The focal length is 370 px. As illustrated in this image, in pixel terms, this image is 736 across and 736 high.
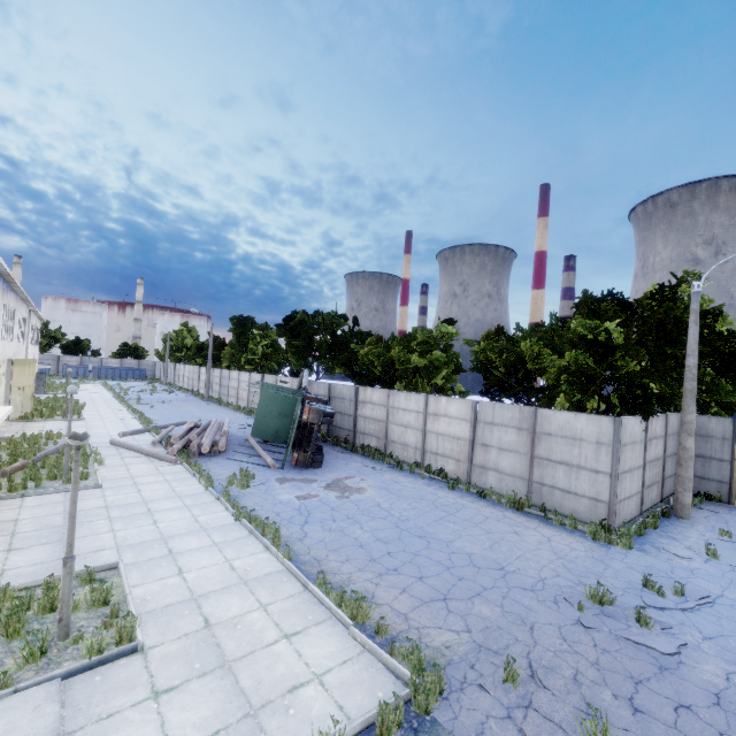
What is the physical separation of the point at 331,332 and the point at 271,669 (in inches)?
1002

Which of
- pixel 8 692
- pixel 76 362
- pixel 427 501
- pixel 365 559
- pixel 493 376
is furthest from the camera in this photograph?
pixel 76 362

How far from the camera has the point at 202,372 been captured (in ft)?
160

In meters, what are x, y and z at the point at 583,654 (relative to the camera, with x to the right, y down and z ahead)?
(3.79, 5.05, 6.47)

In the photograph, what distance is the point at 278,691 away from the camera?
17.5ft

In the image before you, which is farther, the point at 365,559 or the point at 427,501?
the point at 427,501

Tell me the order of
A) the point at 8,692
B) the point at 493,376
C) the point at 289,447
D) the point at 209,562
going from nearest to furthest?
the point at 8,692
the point at 209,562
the point at 289,447
the point at 493,376

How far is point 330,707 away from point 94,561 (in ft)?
21.2

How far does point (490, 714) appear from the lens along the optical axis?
5195 mm

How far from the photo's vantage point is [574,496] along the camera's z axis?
13.0 meters

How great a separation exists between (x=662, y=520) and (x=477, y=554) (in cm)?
869

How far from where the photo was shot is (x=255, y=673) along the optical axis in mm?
5613

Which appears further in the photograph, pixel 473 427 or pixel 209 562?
pixel 473 427

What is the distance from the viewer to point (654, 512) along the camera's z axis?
13367mm

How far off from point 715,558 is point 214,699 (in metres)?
13.3

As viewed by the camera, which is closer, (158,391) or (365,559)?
(365,559)

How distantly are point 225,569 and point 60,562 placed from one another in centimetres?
362

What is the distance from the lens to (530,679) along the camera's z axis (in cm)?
585

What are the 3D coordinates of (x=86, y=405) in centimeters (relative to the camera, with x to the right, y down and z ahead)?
(-2464, 328, 3225)

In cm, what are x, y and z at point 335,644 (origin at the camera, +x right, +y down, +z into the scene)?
(-56, 474, 631)

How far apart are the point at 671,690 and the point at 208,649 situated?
7428 millimetres

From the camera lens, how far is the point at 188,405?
37062 millimetres

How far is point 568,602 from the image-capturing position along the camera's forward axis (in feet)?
26.2
